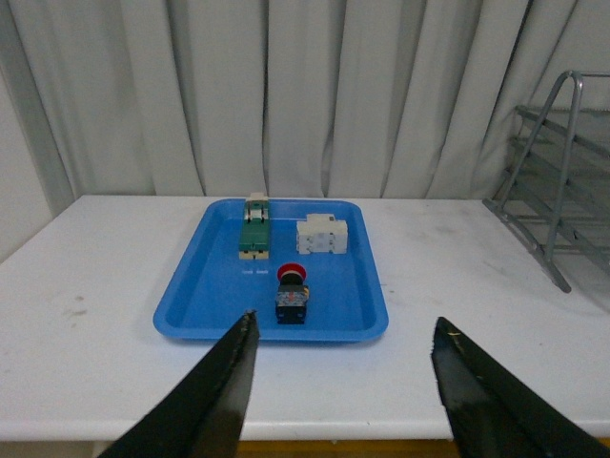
How far does the blue tray @ (200, 315) sit from the point at (111, 45) in millimeters?
459
Tell me if the point at (18, 98) is farther away than the blue tray @ (200, 315).
yes
What's the range from the camera to the point at (562, 43) in millimeters?
599
So how far away from us is the point at (308, 182) in this picture in millimeters?
741
